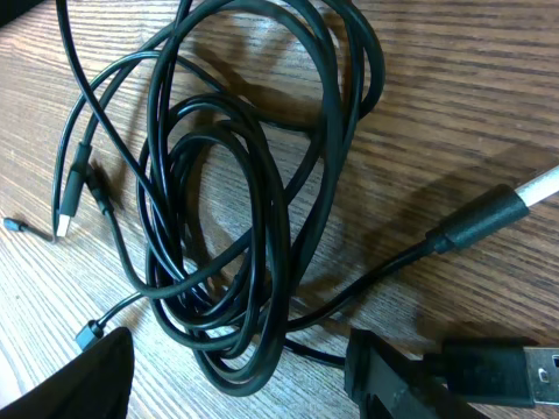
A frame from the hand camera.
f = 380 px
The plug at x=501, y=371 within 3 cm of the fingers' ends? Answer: No
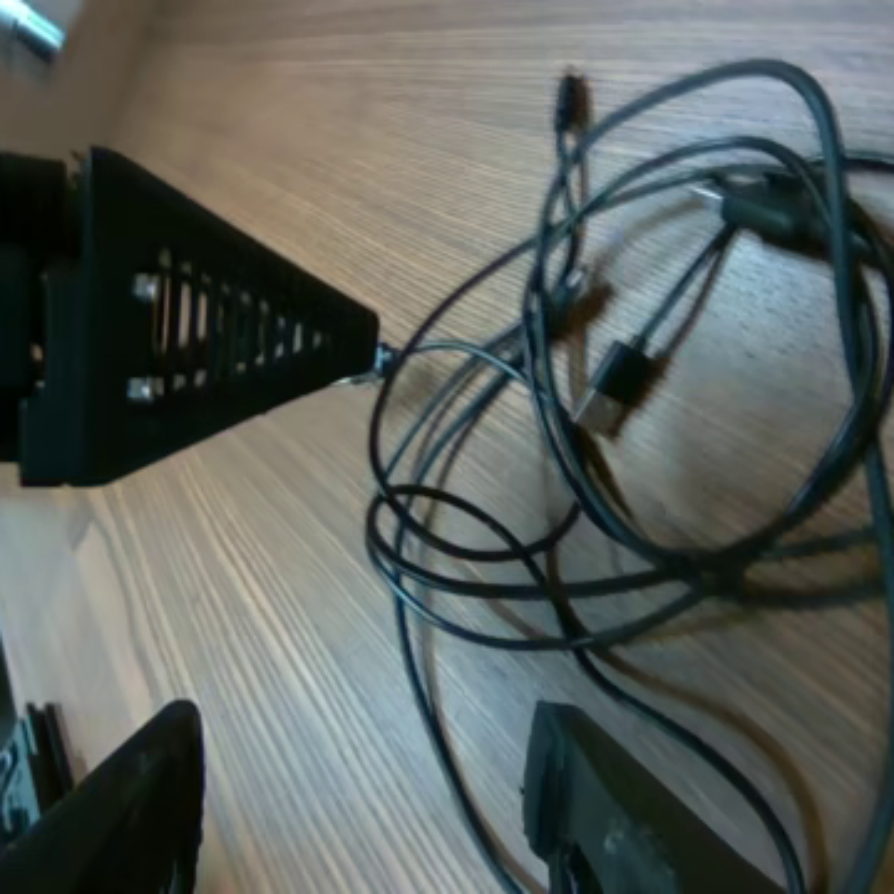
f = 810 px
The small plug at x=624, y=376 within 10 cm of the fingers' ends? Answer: No
